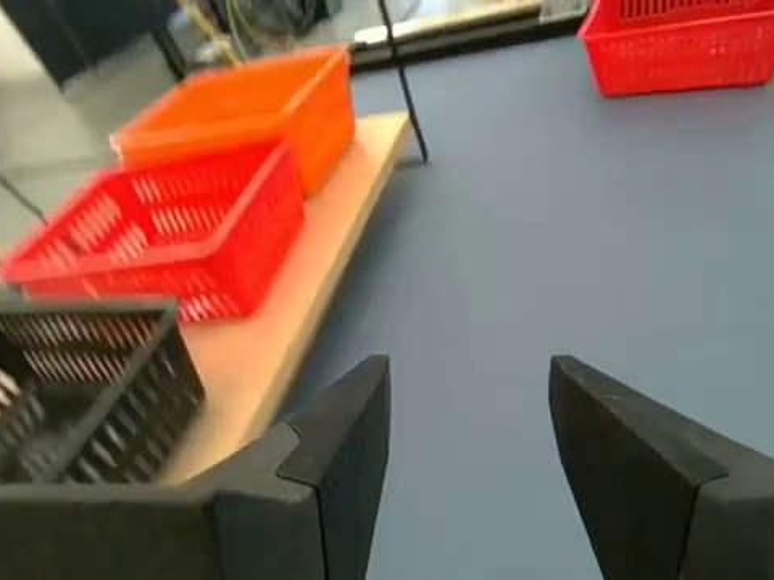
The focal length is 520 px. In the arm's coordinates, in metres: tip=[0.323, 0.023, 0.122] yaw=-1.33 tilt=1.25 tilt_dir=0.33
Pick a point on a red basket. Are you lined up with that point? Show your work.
Red basket: pixel (668, 45)
Spot straight below the gripper: below the image
Gap right in the image: about 0.164 m
Gap up in the image: about 0.353 m
Image right, in the arm's axes = (cos(yaw), sin(yaw)) = (cos(-1.33), sin(-1.33)) = (0.238, -0.971)
Image up, in the arm's axes = (-sin(yaw), cos(yaw)) = (0.971, 0.238)
Move = gap right * image right + gap up * image up = 0.164 * (0.238, -0.971) + 0.353 * (0.971, 0.238) = (0.382, -0.075) m
New position = tip + move = (0.323, 0.023) + (0.382, -0.075) = (0.705, -0.052) m
Distance to move = sqrt(0.382^2 + (-0.075)^2) = 0.389 m
Lined up (within 0.02 m)? 0.389 >= 0.02, so no
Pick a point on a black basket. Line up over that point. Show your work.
Black basket: pixel (55, 393)
Spot straight below the gripper: below the image
Gap right in the image: about -0.239 m
Gap up in the image: about 0.110 m
Image right, in the arm's axes = (cos(yaw), sin(yaw)) = (cos(-1.33), sin(-1.33)) = (0.238, -0.971)
Image up, in the arm's axes = (-sin(yaw), cos(yaw)) = (0.971, 0.238)
Move = gap right * image right + gap up * image up = -0.239 * (0.238, -0.971) + 0.110 * (0.971, 0.238) = (0.050, 0.258) m
New position = tip + move = (0.323, 0.023) + (0.050, 0.258) = (0.373, 0.281) m
Distance to move = sqrt(0.050^2 + 0.258^2) = 0.263 m
Lined up to begin with (within 0.02 m)? 0.263 >= 0.02, so no
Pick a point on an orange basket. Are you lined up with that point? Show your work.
Orange basket: pixel (245, 89)
Spot straight below the gripper: below the image
Gap right in the image: about -0.160 m
Gap up in the image: about 0.346 m
Image right, in the arm's axes = (cos(yaw), sin(yaw)) = (cos(-1.33), sin(-1.33)) = (0.238, -0.971)
Image up, in the arm's axes = (-sin(yaw), cos(yaw)) = (0.971, 0.238)
Move = gap right * image right + gap up * image up = -0.160 * (0.238, -0.971) + 0.346 * (0.971, 0.238) = (0.298, 0.238) m
New position = tip + move = (0.323, 0.023) + (0.298, 0.238) = (0.621, 0.261) m
Distance to move = sqrt(0.298^2 + 0.238^2) = 0.381 m
Lined up (within 0.02 m)? 0.381 >= 0.02, so no
